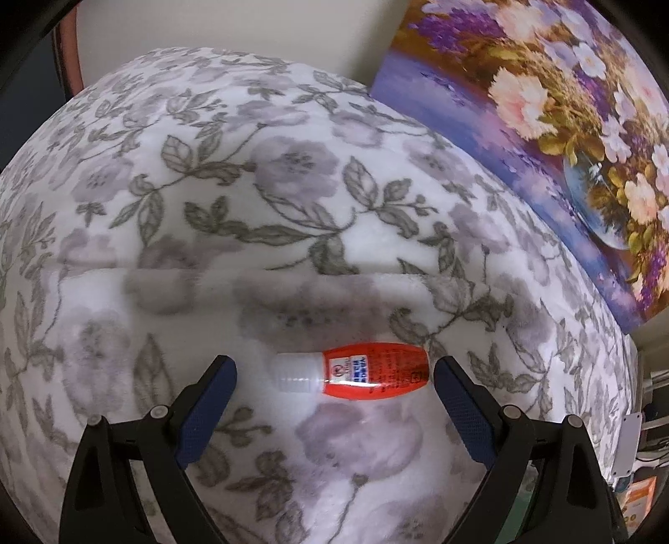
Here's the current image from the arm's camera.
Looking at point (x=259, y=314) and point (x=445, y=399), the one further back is point (x=259, y=314).
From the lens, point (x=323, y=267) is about 14.3cm away.
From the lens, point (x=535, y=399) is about 14.1cm away.
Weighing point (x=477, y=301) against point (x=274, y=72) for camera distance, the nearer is point (x=477, y=301).
